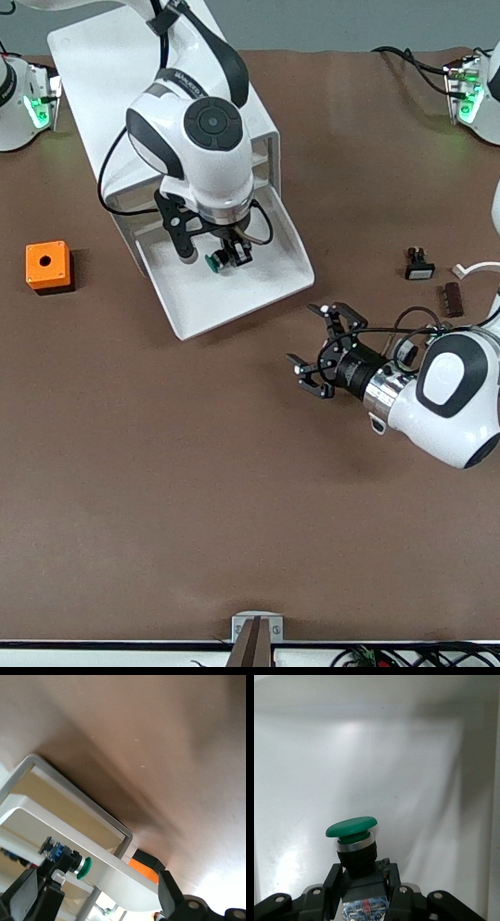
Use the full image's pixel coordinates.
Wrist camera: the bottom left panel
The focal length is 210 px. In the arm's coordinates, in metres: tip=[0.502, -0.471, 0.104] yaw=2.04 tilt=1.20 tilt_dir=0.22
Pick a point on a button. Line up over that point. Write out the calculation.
Button: at (81, 866)
Where the gripper would land: (161, 774)
Gap right in the image ≈ -0.032 m
Gap up in the image ≈ -0.109 m
Image right, in the arm's axes = (cos(yaw), sin(yaw)) = (cos(2.04), sin(2.04)) = (-0.452, 0.892)
Image up, in the arm's axes = (-sin(yaw), cos(yaw)) = (-0.892, -0.452)
Move = gap right × image right + gap up × image up = -0.032 × (-0.452, 0.892) + (-0.109) × (-0.892, -0.452) = (0.112, 0.021) m
Target = tip + move = (0.502, -0.471) + (0.112, 0.021) = (0.614, -0.450) m
Length of the move = √(0.112² + 0.021²) = 0.114 m
Already lined up (within 0.02 m)? 0.114 ≥ 0.02, so no
